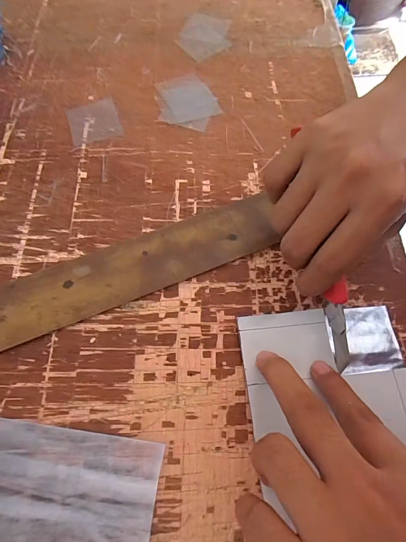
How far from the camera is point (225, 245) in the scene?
0.247 metres

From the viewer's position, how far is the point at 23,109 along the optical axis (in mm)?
316

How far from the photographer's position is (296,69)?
0.344 meters

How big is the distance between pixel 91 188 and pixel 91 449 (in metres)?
0.199

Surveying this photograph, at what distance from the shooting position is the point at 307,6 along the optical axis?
38.9 centimetres

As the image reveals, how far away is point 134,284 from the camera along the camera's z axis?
23.4 centimetres

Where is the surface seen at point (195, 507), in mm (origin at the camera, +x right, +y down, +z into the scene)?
(-4, 136, 177)

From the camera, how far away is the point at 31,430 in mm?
193

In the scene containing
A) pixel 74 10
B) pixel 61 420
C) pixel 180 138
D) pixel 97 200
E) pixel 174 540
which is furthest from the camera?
pixel 74 10

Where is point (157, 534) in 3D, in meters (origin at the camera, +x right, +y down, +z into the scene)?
(-0.025, 0.147, 0.171)

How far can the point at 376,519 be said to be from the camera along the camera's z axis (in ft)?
0.351

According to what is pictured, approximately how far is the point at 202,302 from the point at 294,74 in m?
0.267

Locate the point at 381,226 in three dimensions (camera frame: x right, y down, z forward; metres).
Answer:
(0.095, -0.024, 0.171)

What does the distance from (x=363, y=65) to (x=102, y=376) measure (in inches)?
83.52

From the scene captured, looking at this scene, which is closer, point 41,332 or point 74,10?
point 41,332

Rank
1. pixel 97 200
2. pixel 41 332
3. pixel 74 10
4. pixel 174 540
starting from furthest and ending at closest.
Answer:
pixel 74 10
pixel 97 200
pixel 41 332
pixel 174 540

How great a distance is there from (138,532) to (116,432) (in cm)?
5.4

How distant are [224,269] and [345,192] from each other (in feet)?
0.329

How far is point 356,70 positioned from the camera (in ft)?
5.604

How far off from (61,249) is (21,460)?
0.472 feet

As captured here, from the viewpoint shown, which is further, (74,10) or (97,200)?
(74,10)

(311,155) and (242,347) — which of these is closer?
(311,155)

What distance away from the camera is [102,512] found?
17.3cm
